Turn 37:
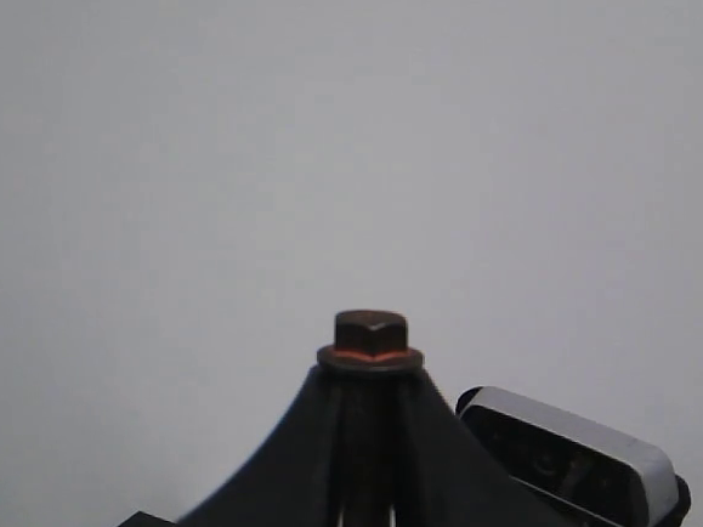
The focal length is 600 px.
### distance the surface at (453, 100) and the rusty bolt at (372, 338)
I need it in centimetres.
53.1 centimetres

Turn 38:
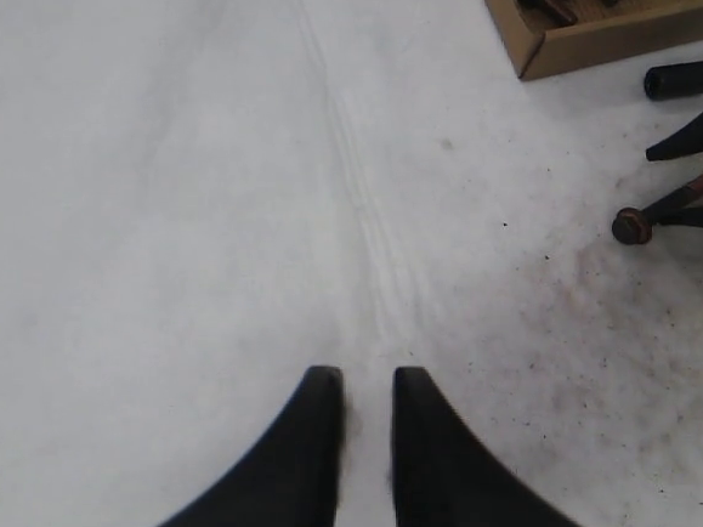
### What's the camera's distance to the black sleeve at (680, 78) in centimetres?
32.6 centimetres

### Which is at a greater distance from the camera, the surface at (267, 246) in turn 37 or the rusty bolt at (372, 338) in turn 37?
the surface at (267, 246) in turn 37

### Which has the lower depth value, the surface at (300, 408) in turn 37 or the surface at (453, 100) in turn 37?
the surface at (300, 408) in turn 37

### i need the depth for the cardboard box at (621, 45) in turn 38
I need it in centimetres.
33.2 centimetres

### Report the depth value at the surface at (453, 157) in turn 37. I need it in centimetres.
60.9 centimetres

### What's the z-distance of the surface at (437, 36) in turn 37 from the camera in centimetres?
59.5 centimetres

